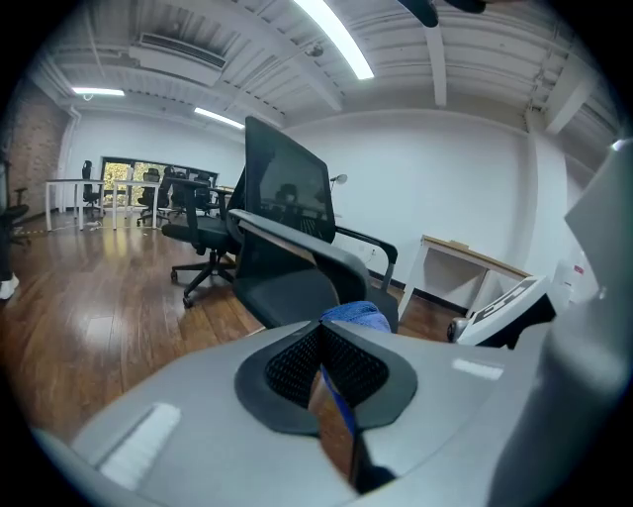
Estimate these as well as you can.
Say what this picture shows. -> It is a wide, fisheye view of an office space with black chairs, light tables and a wooden floor, seen from behind a grey gripper.
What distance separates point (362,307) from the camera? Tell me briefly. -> Point (362,307) lies at roughly 0.15 meters from the camera.
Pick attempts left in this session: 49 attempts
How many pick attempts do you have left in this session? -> I have 49 pick attempts left in this session.
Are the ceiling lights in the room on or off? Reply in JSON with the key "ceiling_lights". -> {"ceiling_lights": "on"}
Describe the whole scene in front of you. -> You are in an office-like room with a shiny brown wooden floor, white walls and a white ceiling with long lights. A black mesh-backed chair stands close to you, with more dark chairs and white-legged tables further back on the left. Grey and black parts fill the bottom of the view, and a wooden-topped table stands by the wall on the right.
